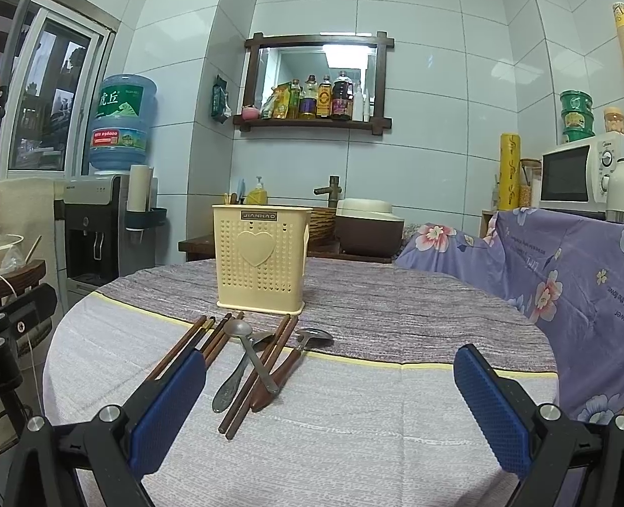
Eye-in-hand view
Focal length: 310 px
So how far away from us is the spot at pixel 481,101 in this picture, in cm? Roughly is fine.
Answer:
126 centimeters
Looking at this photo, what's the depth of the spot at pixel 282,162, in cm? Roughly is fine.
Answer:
147 centimeters
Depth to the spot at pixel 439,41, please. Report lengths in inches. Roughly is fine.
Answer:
49 inches
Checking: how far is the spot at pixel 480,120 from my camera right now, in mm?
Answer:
1276 millimeters
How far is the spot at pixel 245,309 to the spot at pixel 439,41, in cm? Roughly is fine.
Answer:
162 centimeters
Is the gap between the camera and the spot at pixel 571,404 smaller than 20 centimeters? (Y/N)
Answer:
N
